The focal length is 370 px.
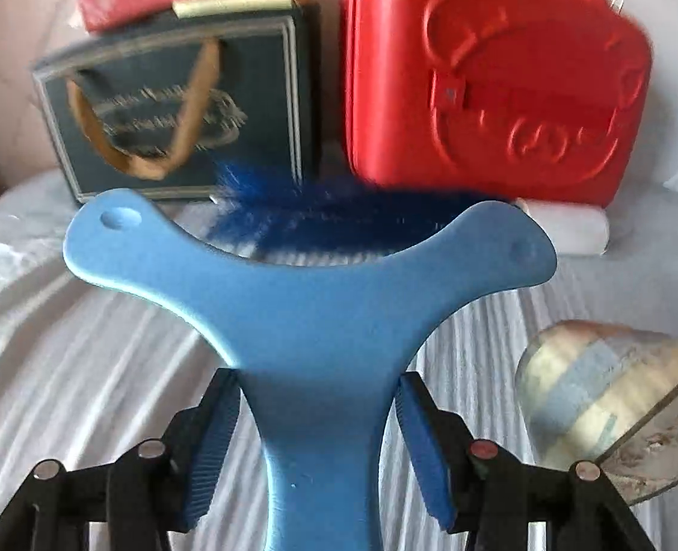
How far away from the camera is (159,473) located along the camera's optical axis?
6.4 centimetres

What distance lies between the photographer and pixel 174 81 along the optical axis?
0.826 ft

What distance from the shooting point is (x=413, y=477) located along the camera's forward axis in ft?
0.566

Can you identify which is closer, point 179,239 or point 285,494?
point 285,494

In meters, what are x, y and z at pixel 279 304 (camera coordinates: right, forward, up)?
(-0.019, 0.118, -0.009)

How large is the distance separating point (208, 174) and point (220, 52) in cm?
11.4

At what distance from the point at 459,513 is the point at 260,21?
11.87 inches

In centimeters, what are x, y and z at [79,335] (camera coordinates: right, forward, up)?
(-19.1, 22.4, -4.4)

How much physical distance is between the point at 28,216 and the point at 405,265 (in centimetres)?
45.5

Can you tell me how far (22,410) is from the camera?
0.573ft

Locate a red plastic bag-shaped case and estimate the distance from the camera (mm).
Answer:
(489,76), 232 mm

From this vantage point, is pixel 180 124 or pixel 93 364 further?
pixel 180 124

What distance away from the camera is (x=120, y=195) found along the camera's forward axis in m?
0.132

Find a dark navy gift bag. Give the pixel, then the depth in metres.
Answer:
(176, 112), 0.271 metres

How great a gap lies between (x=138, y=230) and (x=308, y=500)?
111 millimetres

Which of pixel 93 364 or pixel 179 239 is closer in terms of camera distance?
pixel 179 239

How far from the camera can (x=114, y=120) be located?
10.70 inches

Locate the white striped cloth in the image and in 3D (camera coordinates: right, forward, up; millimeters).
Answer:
(14, 388), at (-236, 185, -83)

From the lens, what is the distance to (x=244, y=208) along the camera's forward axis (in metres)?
0.287

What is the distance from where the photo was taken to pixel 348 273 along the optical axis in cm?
12.6
